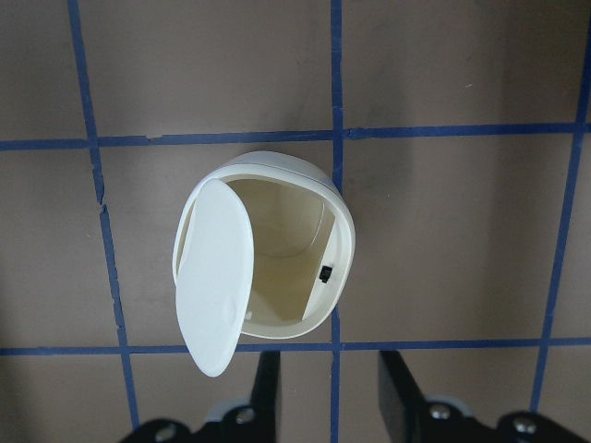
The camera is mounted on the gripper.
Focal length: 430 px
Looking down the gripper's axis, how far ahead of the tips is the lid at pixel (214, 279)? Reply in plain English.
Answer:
In the pointing direction, the distance still to close between the jaws and the lid at pixel (214, 279) is 10.2 cm.
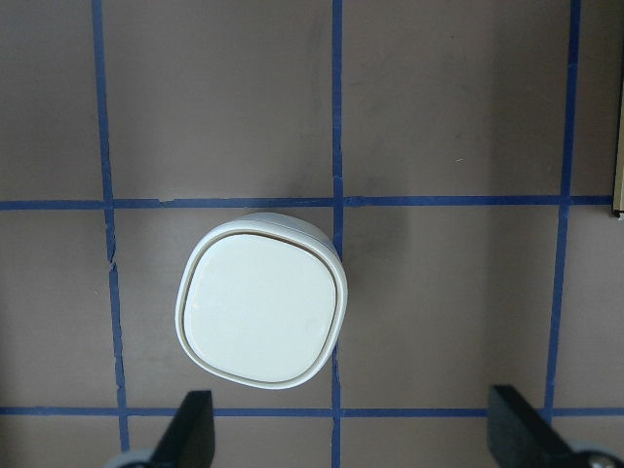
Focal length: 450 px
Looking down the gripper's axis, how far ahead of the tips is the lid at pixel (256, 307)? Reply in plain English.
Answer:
In the pointing direction, the distance still to close between the jaws and the lid at pixel (256, 307) is 19.2 cm.
